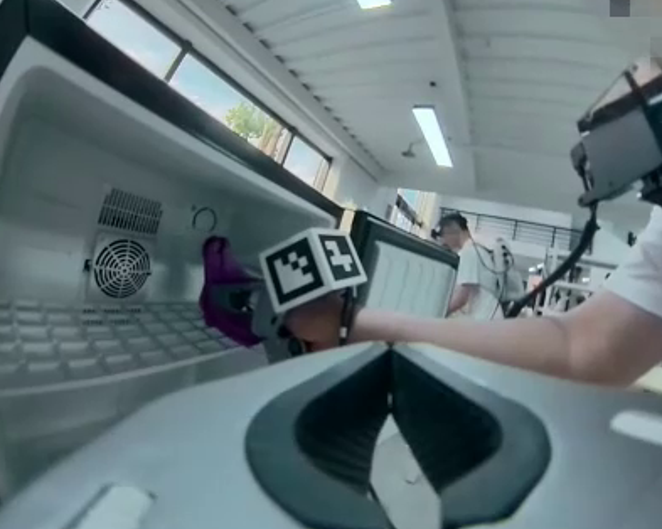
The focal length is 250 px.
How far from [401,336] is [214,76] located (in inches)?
115.23

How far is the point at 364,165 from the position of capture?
383.3 centimetres

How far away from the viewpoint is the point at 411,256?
447 millimetres

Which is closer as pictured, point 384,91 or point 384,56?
point 384,56

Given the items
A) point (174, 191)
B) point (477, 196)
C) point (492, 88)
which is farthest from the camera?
point (477, 196)

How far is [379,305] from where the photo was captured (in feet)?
1.321

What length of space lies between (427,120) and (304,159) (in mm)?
1994

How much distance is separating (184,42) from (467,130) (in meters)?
2.847

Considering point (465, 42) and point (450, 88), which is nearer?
point (465, 42)

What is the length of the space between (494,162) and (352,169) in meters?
2.106

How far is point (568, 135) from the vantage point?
1581 millimetres

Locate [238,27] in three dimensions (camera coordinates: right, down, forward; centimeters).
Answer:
(-93.2, -201.1, 165.2)

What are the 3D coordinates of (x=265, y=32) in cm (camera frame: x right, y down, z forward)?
(-69.5, -201.7, 172.6)

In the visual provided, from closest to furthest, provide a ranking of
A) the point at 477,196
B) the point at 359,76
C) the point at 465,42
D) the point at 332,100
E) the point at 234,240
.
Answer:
the point at 234,240 < the point at 465,42 < the point at 359,76 < the point at 332,100 < the point at 477,196

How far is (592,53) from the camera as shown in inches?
28.29

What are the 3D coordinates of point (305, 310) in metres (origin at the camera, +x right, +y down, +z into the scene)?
(-0.026, 0.047, 0.263)

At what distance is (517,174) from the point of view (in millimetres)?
2698

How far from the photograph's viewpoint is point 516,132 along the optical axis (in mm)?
1921

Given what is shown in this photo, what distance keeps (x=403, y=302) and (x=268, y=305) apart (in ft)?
0.914

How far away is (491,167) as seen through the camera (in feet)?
9.216

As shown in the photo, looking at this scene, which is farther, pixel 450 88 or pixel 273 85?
pixel 273 85

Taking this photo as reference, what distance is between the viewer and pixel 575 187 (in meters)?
2.382

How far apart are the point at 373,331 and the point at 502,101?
2456mm
